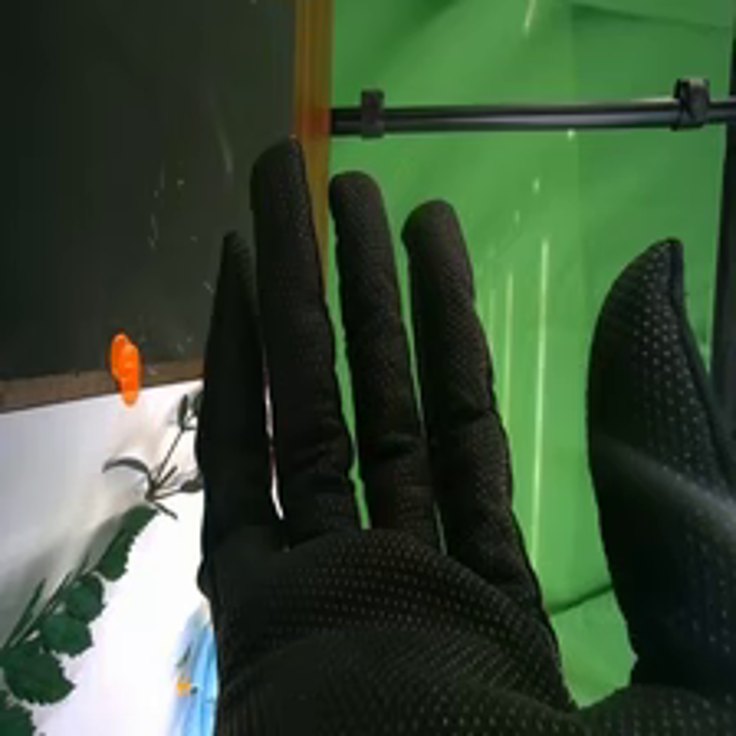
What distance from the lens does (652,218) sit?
1.021 m

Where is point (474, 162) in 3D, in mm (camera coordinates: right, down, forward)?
(317, -352, 1140)

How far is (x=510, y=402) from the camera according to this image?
4.189 ft

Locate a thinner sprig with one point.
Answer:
[159, 481]

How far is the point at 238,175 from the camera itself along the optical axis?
11.08 inches

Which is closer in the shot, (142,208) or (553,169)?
(142,208)

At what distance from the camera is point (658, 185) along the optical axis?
99.4 cm

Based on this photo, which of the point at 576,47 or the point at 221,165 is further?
the point at 576,47

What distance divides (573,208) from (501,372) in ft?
1.197

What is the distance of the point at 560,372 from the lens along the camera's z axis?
122.5 centimetres

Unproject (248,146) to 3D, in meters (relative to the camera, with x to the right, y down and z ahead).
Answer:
(-0.098, -0.098, 0.294)

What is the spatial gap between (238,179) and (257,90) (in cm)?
5.5

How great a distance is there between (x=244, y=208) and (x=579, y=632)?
1423 mm

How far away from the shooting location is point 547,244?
44.60 inches

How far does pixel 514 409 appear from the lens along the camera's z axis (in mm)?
1276

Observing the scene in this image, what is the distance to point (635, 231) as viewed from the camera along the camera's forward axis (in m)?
1.042

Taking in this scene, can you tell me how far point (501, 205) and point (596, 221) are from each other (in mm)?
266

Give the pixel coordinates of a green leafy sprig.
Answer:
(64, 629)
